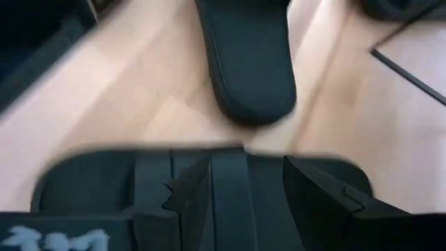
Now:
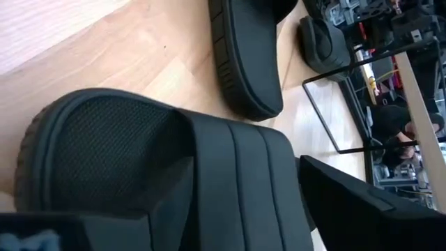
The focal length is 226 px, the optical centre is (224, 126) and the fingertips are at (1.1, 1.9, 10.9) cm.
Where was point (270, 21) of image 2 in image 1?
[278, 13]
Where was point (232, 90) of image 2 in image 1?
[225, 107]
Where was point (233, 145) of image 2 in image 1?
[170, 173]
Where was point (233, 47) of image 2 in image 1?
[215, 65]
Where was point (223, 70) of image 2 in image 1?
[216, 92]
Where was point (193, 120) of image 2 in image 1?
[136, 162]
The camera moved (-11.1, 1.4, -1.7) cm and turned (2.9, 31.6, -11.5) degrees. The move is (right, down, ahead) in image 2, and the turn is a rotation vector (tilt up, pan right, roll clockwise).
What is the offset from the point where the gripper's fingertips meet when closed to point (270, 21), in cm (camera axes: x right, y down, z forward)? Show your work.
Same point in image 1: (278, 13)
Lens distortion: small
Without the rotation = (278, 13) rotated by (-2.9, -31.6, 11.5) degrees = (171, 27)
Disparity in x = 171 − 270 = -99 px
Pixels from centre = 171 − 224 = -53 px
Depth = (focal length × move right − pixels from centre × move ahead) ÷ disparity = (226 × (-11.1) − (-53) × (-1.7)) ÷ (-99) = (-2508.6 − 90.1) ÷ (-99) = -2598.7 ÷ (-99) = 26.2 cm
Right of the camera = (x − centre x) × depth ÷ focal length = (270 − 224) × 26.2 ÷ 226 = 5.3 cm
Down from the camera = (y − centre y) × depth ÷ focal length = (21 − 126) × 26.2 ÷ 226 = -12.2 cm
Offset = (right, down, depth) − fingertips = (5.3, -12.2, 26.2) − (1.1, 1.9, 10.9) = (4.2, -14.1, 15.3) cm
If I closed now, would that point be between the fingertips? no
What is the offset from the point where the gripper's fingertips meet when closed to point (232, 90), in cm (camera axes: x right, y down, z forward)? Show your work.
Same point in image 1: (225, 107)
Lens distortion: small
Without the rotation = (225, 107) rotated by (-2.9, -31.6, 11.5) degrees = (91, 103)
Disparity in x = 91 − 232 = -141 px
Pixels from centre = 91 − 224 = -133 px
Depth = (focal length × move right − pixels from centre × move ahead) ÷ disparity = (226 × (-11.1) − (-133) × (-1.7)) ÷ (-141) = (-2508.6 − 226.1) ÷ (-141) = -2734.7 ÷ (-141) = 19.4 cm
Right of the camera = (x − centre x) × depth ÷ focal length = (232 − 224) × 19.4 ÷ 226 = 0.7 cm
Down from the camera = (y − centre y) × depth ÷ focal length = (90 − 126) × 19.4 ÷ 226 = -3.1 cm
Offset = (right, down, depth) − fingertips = (0.7, -3.1, 19.4) − (1.1, 1.9, 10.9) = (-0.4, -5.0, 8.5) cm
If I closed now, would that point be between the fingertips? no
